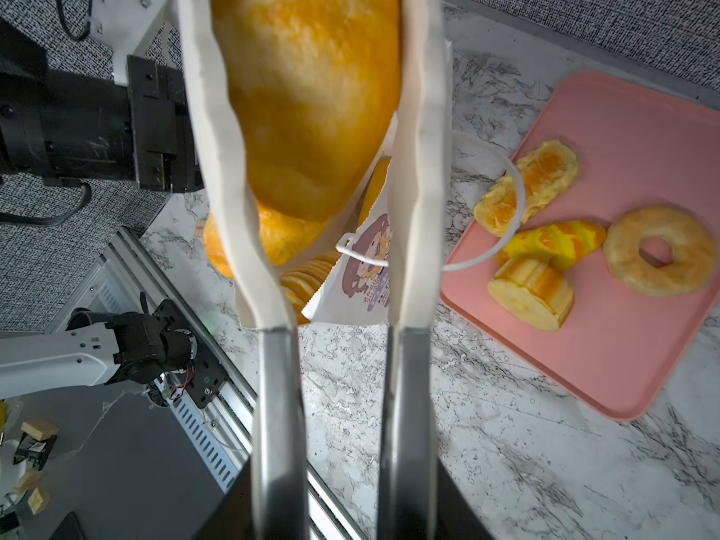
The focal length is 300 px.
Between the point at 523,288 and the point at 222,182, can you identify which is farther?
the point at 523,288

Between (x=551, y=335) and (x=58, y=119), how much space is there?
0.51m

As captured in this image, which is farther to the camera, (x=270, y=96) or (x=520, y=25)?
(x=520, y=25)

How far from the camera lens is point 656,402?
375 mm

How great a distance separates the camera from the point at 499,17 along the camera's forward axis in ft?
1.68

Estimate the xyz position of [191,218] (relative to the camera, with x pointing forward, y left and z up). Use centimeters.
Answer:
(59.5, 34.4, 10.0)

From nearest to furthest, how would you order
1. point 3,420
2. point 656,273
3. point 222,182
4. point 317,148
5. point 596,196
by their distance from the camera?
point 222,182 → point 317,148 → point 656,273 → point 596,196 → point 3,420

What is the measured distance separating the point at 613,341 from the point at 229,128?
1.596 feet

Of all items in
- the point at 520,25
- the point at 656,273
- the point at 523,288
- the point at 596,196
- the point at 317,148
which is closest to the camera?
the point at 317,148

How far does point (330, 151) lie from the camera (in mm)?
85

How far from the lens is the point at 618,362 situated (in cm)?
38.8

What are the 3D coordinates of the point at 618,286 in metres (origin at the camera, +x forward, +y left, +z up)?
(0.401, -0.326, -0.019)

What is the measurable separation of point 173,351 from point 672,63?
84.6cm

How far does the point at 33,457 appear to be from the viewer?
1.782 feet

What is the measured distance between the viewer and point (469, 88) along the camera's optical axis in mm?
498

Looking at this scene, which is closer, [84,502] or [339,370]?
[339,370]

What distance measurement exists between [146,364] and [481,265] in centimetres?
49.9

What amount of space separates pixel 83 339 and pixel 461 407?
0.49 m

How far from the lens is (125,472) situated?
52.0cm

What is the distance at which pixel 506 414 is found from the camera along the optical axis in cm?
40.8

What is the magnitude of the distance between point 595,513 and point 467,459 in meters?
0.14

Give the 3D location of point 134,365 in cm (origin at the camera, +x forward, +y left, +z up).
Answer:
(40.7, 31.4, -12.3)

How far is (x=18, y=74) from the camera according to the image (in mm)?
138
